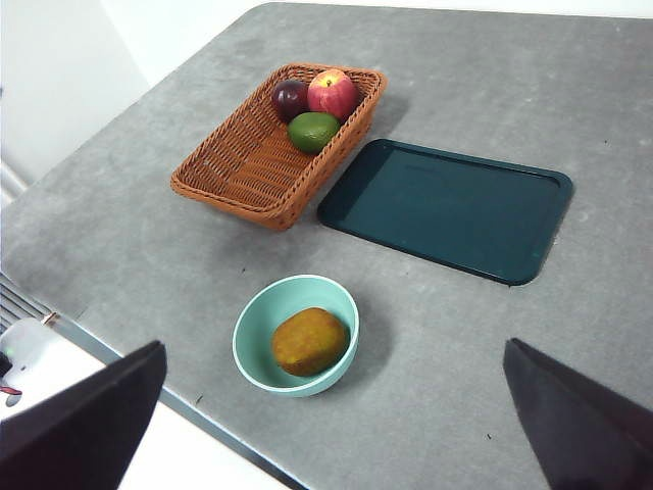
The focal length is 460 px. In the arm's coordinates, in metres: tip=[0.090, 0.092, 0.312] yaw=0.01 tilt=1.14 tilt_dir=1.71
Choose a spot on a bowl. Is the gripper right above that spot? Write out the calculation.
Bowl: at (251, 352)
Going straight down, the gripper lands: below the image
Gap right in the image ~ -0.152 m
Gap up in the image ~ 0.161 m
Image right, in the arm's axes = (cos(yaw), sin(yaw)) = (cos(0.01), sin(0.01)) = (1.000, 0.010)
Image up, in the arm's axes = (-sin(yaw), cos(yaw)) = (-0.010, 1.000)
Move = gap right * image right + gap up * image up = -0.152 * (1.000, 0.010) + 0.161 * (-0.010, 1.000) = (-0.154, 0.159) m
Target = tip + move = (0.090, 0.092) + (-0.154, 0.159) = (-0.064, 0.251) m
Distance to move = sqrt((-0.154)**2 + 0.159**2) = 0.221 m
Lined up (within 0.02 m)? 0.221 >= 0.02, so no
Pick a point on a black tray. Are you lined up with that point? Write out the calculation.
Black tray: at (447, 209)
Going straight down, the gripper lands: below the image
Gap right in the image ~ 0.057 m
Gap up in the image ~ 0.333 m
Image right, in the arm's axes = (cos(yaw), sin(yaw)) = (cos(0.01), sin(0.01)) = (1.000, 0.010)
Image up, in the arm's axes = (-sin(yaw), cos(yaw)) = (-0.010, 1.000)
Move = gap right * image right + gap up * image up = 0.057 * (1.000, 0.010) + 0.333 * (-0.010, 1.000) = (0.054, 0.334) m
Target = tip + move = (0.090, 0.092) + (0.054, 0.334) = (0.144, 0.426) m
Distance to move = sqrt(0.054**2 + 0.334**2) = 0.338 m
Lined up (within 0.02 m)? 0.338 >= 0.02, so no
